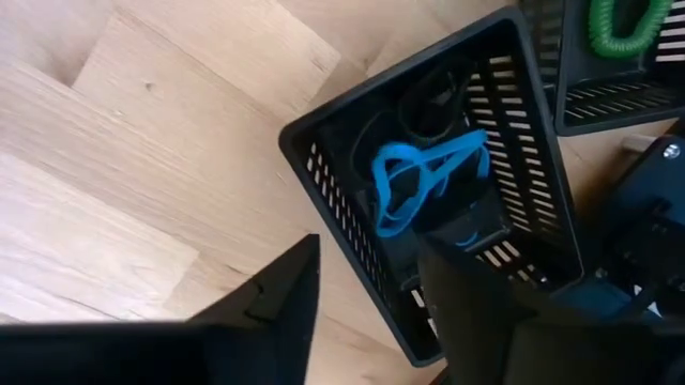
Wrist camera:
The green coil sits 19.5 centimetres from the camera.
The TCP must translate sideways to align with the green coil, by 14.3 centimetres to the right.
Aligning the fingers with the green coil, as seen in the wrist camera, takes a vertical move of 6.3 centimetres up.
